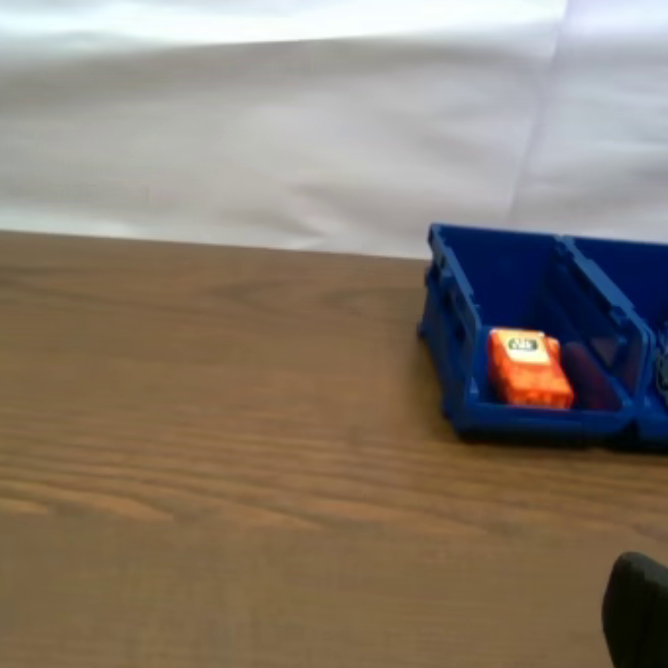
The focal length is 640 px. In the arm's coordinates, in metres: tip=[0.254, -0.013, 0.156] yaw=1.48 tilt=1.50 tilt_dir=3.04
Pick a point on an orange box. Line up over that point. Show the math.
Orange box: pixel (523, 370)
Going straight down, the gripper lands: below the picture
Offset right in the picture: about 0.135 m
Offset up in the picture: about 0.264 m
Picture right, in the arm's axes = (cos(yaw), sin(yaw)) = (cos(1.48), sin(1.48)) = (0.091, 0.996)
Picture up, in the arm's axes = (-sin(yaw), cos(yaw)) = (-0.996, 0.091)
Move = offset right * picture right + offset up * picture up = 0.135 * (0.091, 0.996) + 0.264 * (-0.996, 0.091) = (-0.251, 0.158) m
New position = tip + move = (0.254, -0.013) + (-0.251, 0.158) = (0.003, 0.145) m
Length of the move = sqrt((-0.251)^2 + 0.158^2) = 0.297 m
Already lined up (within 0.02 m)? 0.297 >= 0.02, so no
